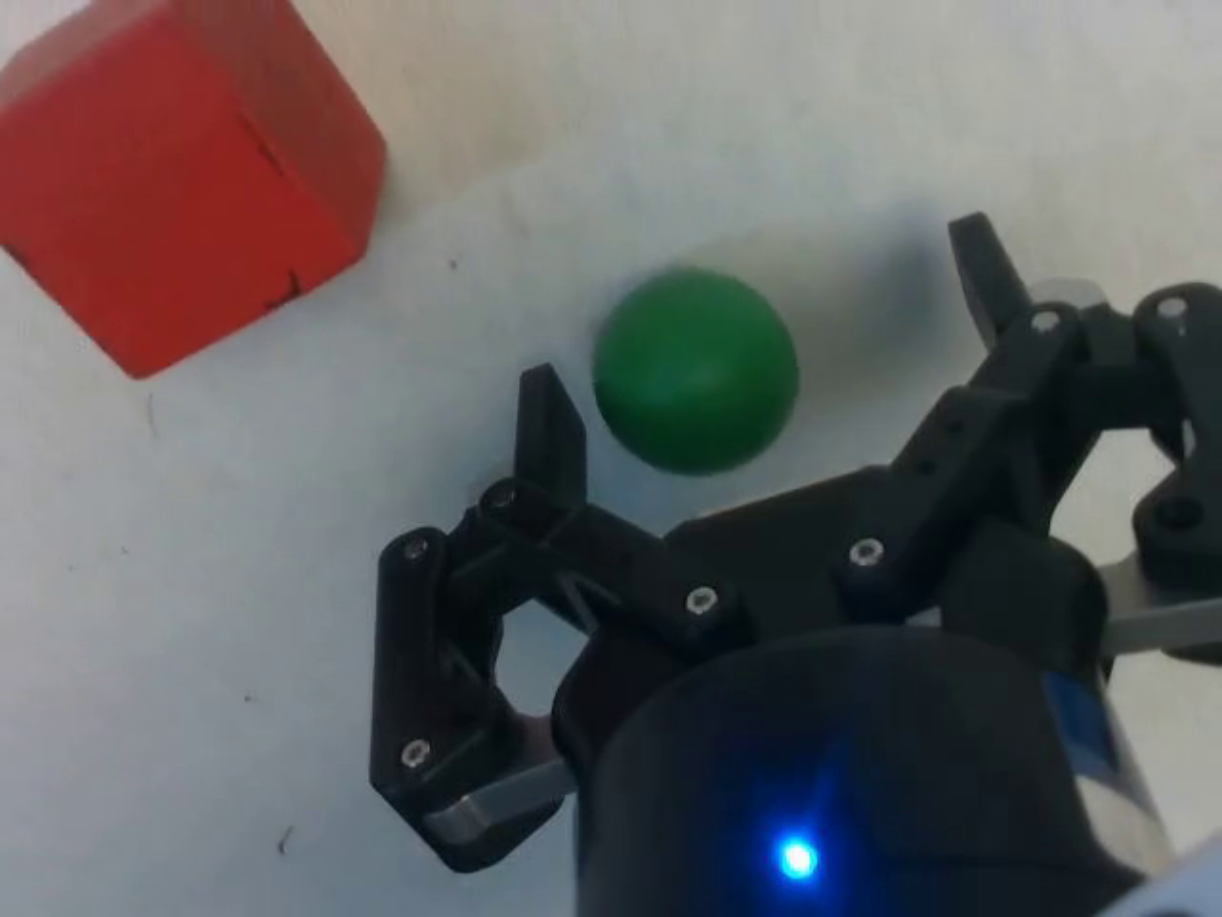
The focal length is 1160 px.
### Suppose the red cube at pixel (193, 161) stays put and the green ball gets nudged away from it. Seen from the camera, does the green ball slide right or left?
Right.

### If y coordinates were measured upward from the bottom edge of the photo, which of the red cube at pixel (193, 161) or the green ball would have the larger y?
The red cube.

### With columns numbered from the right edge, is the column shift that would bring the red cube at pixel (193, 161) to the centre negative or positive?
Negative.

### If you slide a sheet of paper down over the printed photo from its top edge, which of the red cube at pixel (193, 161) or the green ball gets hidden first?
The red cube.

